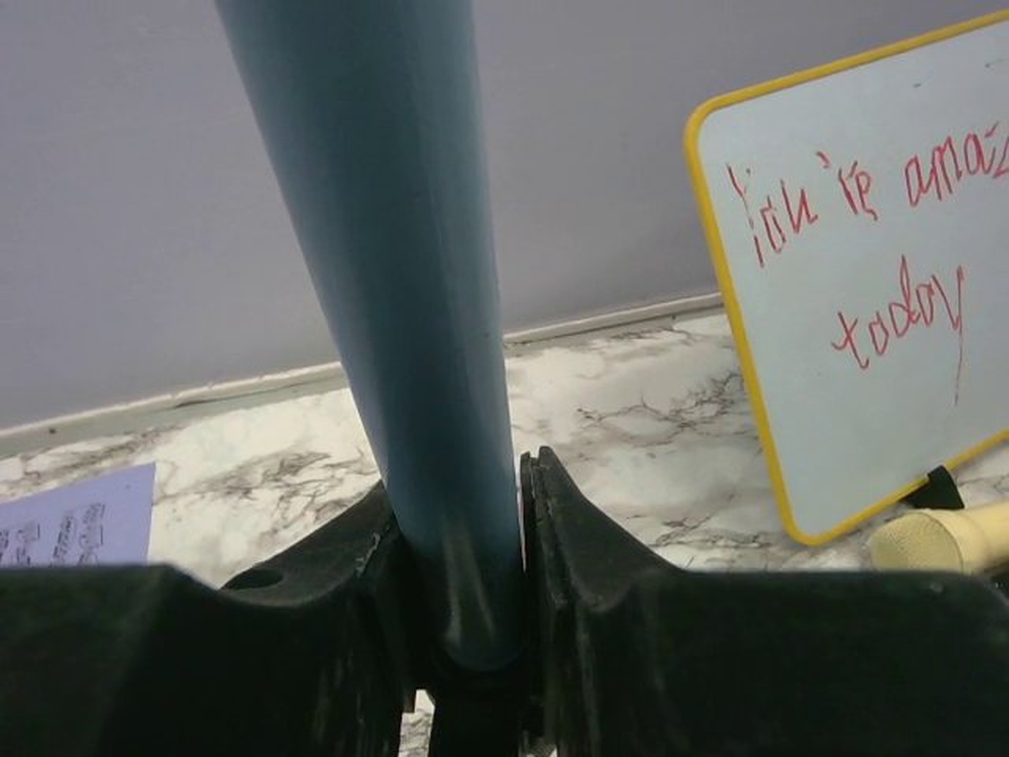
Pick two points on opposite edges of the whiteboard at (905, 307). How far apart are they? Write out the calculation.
Actual size ≈ 27.5 cm
Edge pixels: (841, 62), (947, 465)
Size in pixels = √((947 - 841)² + (465 - 62)²) = 417 px
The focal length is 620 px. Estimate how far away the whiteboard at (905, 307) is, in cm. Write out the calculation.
Depth = focal length × actual size / size in pixels = 620 × 27.5 / 417 = 40.9 cm
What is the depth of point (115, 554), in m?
0.440
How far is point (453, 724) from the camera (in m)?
0.121
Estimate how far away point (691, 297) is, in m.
0.603
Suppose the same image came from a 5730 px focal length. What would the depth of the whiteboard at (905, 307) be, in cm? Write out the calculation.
Depth = focal length × actual size / size in pixels = 5730 × 27.5 / 417 = 377.9 cm
